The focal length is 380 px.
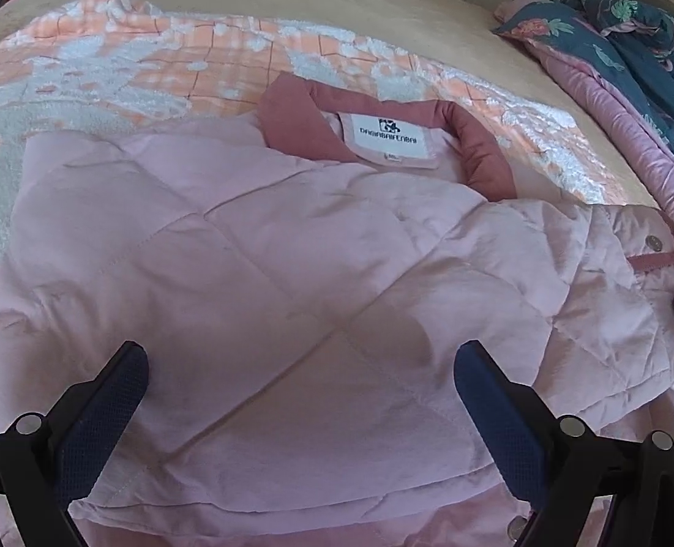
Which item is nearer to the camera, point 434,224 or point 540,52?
point 434,224

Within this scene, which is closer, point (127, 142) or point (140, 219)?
point (140, 219)

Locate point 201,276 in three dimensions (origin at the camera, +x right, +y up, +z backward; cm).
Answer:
(-4.8, -0.1, -12.8)

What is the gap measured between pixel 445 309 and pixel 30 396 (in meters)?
0.153

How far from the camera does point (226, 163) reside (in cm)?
16.7

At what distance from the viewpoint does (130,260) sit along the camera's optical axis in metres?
0.123

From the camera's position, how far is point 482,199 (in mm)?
204

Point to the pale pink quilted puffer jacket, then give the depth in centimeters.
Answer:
(237,245), 14.0 centimeters

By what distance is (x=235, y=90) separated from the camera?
333mm

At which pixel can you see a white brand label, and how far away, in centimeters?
[389,137], 30.9 centimeters

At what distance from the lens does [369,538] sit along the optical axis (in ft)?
0.446

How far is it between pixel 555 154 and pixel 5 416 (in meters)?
0.611

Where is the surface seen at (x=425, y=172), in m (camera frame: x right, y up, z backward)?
(0.076, 0.084, -0.305)

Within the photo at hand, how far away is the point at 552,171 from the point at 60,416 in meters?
0.539

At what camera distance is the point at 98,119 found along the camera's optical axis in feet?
0.853

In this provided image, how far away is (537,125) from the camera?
510 mm

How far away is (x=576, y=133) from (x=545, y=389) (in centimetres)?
65.3

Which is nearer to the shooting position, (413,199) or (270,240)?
(270,240)

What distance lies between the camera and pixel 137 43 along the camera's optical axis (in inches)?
13.72
